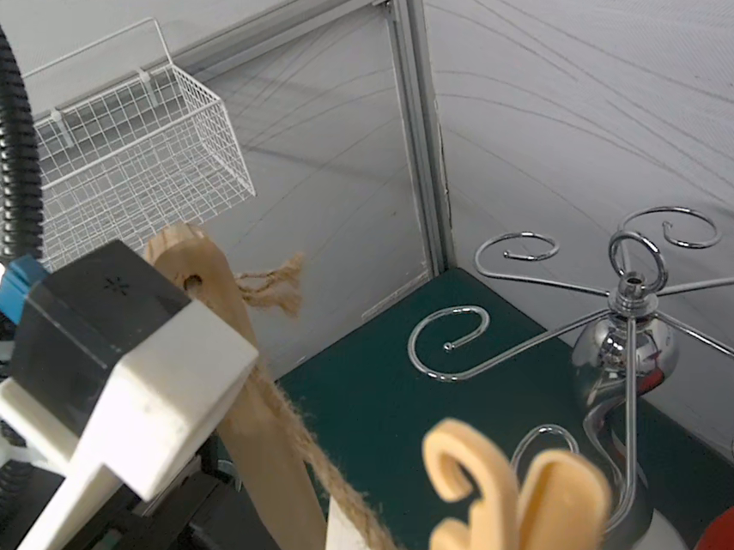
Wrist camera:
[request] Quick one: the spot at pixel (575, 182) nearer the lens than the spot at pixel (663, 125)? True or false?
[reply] false
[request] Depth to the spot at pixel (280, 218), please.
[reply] That's 0.695 m.
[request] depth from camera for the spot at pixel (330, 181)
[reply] Around 0.713 m.
